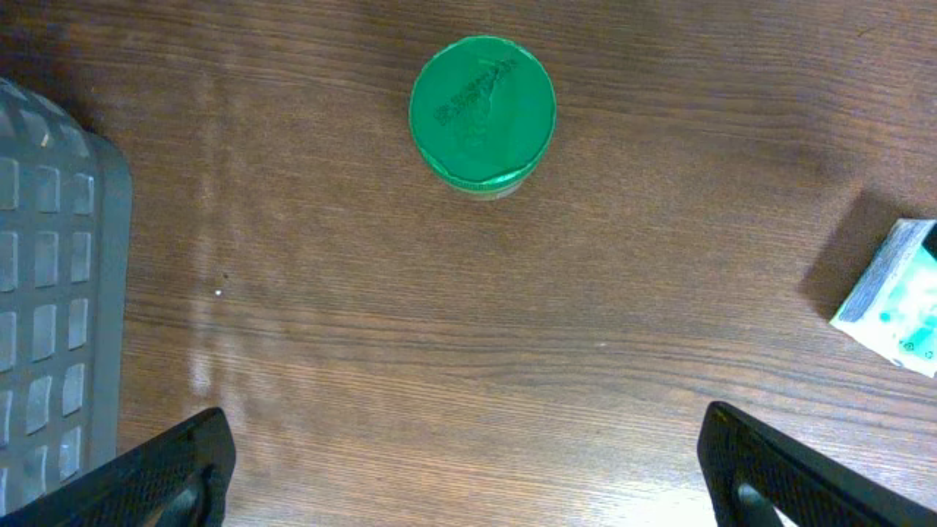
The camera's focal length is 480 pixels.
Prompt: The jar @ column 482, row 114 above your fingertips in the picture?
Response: Yes.

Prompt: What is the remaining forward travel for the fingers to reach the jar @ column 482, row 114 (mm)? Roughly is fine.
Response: Approximately 147 mm.

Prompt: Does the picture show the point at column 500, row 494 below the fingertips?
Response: Yes.

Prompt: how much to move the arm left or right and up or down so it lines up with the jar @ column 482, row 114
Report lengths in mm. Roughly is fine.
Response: 6 mm to the right / 39 mm up.

